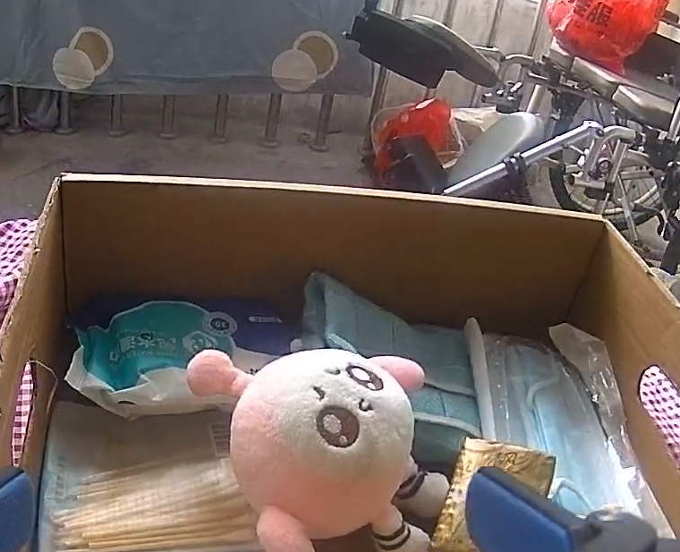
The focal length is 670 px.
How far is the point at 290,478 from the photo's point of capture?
10.91 inches

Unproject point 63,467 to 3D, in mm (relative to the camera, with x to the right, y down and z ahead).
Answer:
(-141, 98, 312)

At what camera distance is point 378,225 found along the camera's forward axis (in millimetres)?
460

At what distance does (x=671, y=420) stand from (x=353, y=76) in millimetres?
1549

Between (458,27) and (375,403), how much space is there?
1.76m

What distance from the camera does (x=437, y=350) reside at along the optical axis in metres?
0.44

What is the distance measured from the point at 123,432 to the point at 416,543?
167 millimetres

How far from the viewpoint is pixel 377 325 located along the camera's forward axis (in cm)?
42.4

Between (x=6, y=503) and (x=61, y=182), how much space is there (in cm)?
31.5

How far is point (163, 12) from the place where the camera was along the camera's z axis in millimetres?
1620

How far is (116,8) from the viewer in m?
1.59

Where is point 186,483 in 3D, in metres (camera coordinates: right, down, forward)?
(-0.076, 0.104, 0.318)

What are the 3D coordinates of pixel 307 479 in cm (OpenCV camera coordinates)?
(-1.3, 8.6, 27.6)

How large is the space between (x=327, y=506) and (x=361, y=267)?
0.22m

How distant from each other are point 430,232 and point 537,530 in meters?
0.38

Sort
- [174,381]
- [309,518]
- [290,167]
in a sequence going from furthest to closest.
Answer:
[290,167], [174,381], [309,518]

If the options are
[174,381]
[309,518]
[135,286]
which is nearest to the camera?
[309,518]

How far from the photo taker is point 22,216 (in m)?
1.39

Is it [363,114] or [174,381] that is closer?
[174,381]

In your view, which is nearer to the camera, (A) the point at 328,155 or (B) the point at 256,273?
(B) the point at 256,273

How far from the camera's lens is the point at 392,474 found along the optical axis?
0.29 metres

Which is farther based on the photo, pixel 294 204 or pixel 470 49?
pixel 470 49

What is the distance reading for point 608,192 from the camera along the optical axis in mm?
1239
